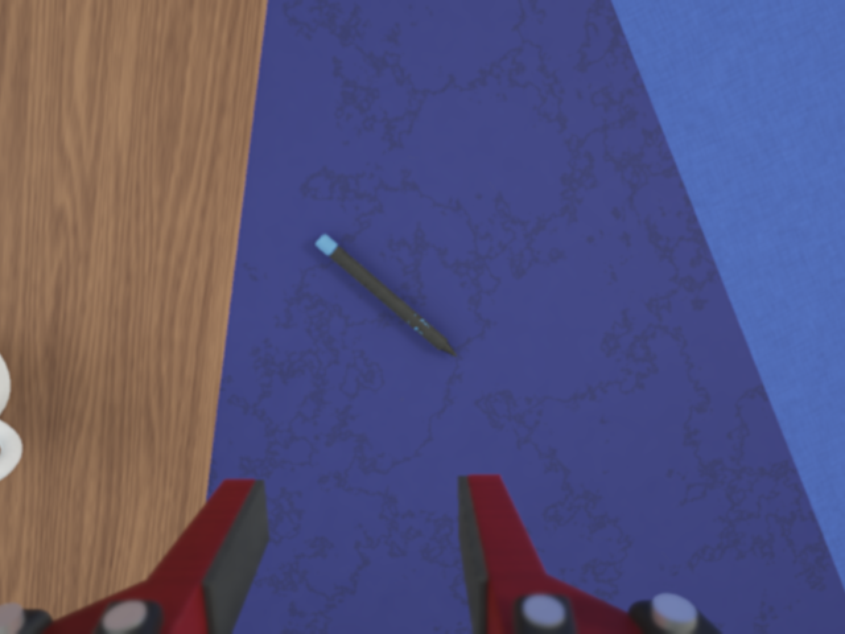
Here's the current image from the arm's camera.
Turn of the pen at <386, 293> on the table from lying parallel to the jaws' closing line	43°
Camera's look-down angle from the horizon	78°
